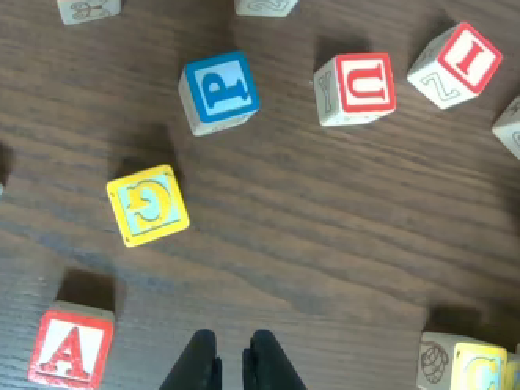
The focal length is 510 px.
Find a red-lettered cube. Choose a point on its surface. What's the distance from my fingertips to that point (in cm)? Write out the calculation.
Where the fingertips would meet: pixel (222, 359), depth: about 9.5 cm
Red-lettered cube: pixel (76, 326), depth: about 21.4 cm
Forward = object depth - fingertip depth = 21.4 - 9.5 = 11.9 cm
Right of the fingertips: about -6.3 cm
Down from the fingertips: about 2.8 cm
Total distance = sqrt(forward^2 + right^2 + down^2) = sqrt(11.9^2 + (-6.3)^2 + 2.8^2) = 13.8 cm
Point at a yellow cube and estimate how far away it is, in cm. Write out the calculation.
Location: (146, 198)
Edge pixels: (137, 173), (159, 237)
Span in pixels = sqrt((159 - 137)^2 + (237 - 173)^2) = 68 px
Real span: about 3.0 cm
Distance = focal length * real span / span in pixels = 510 * 3.0 / 68 = 22.5 cm
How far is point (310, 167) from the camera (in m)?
0.28
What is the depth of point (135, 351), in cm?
24.7
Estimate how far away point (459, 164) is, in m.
0.29
